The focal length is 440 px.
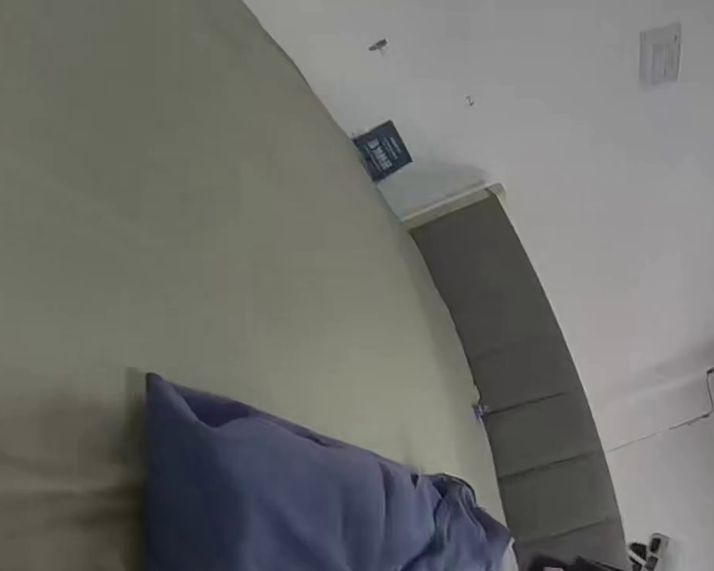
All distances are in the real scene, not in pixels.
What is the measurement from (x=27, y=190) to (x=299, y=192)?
331mm

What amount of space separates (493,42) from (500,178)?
507mm

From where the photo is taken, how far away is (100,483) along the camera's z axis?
11.0cm

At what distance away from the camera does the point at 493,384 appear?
105.5 cm

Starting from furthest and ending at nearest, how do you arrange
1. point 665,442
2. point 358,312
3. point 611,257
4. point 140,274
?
1. point 665,442
2. point 611,257
3. point 358,312
4. point 140,274

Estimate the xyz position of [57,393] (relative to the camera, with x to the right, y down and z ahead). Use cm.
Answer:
(-9.1, 2.9, 11.0)

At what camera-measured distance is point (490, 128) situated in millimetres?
1226

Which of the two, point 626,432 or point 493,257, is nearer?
point 493,257

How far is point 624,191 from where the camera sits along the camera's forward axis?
1.56 m

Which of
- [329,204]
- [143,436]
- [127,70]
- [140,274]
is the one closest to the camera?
[143,436]

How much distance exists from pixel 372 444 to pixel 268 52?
2.111 feet

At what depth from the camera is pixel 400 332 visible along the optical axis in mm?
617

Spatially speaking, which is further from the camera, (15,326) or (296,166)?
(296,166)

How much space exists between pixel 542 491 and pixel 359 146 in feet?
3.22

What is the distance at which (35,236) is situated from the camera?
0.406ft

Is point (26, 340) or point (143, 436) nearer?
point (26, 340)

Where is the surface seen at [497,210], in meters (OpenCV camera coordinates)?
(0.426, -0.240, 1.312)

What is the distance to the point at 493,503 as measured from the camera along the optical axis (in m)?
0.82

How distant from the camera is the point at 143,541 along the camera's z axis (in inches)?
4.54

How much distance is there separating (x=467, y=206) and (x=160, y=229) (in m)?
1.25

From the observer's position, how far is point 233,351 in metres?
0.21

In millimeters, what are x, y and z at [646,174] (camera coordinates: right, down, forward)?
(1123, -494, 1491)

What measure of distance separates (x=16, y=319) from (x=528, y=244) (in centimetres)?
184.8
